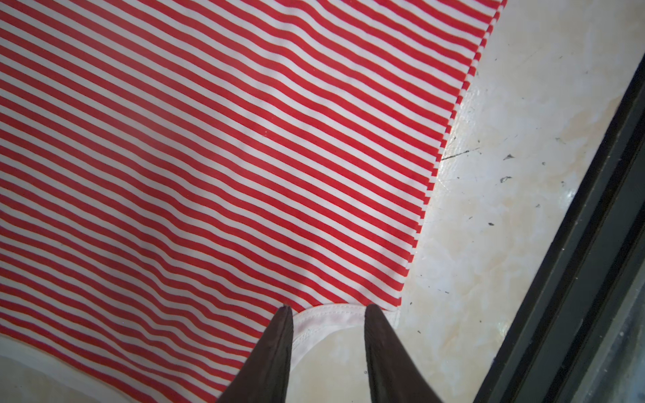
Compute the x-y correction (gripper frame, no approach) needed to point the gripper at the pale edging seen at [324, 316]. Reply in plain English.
Shift 0.001 m right and 0.059 m down.
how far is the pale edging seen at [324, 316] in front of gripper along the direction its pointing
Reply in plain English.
0.048 m more.
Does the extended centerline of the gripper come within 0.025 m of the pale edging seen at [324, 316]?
No.
